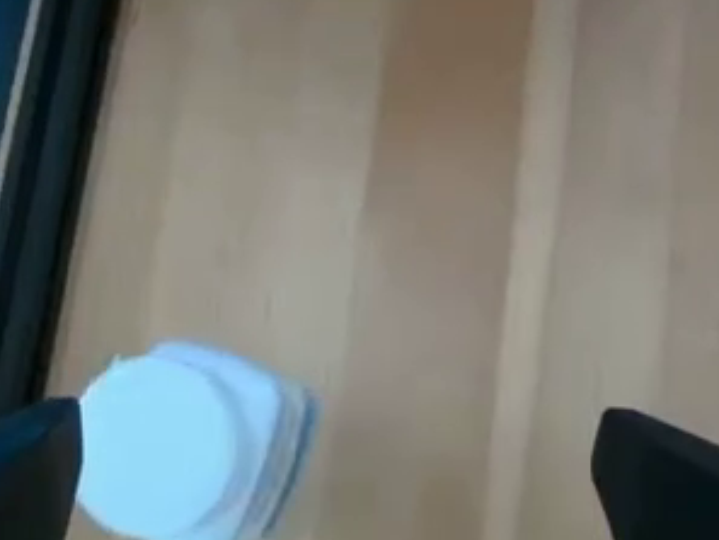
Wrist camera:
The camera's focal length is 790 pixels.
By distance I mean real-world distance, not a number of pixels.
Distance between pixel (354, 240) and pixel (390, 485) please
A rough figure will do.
~77 mm
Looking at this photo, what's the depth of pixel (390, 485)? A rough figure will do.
Depth: 236 mm.
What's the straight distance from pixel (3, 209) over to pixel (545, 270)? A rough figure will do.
176 mm or so.
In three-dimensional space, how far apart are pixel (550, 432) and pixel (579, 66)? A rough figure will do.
Straight line: 115 mm.
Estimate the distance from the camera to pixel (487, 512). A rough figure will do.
232 mm or so.
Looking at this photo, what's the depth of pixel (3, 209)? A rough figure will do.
251 mm from the camera.
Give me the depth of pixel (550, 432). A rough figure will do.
About 235 mm.
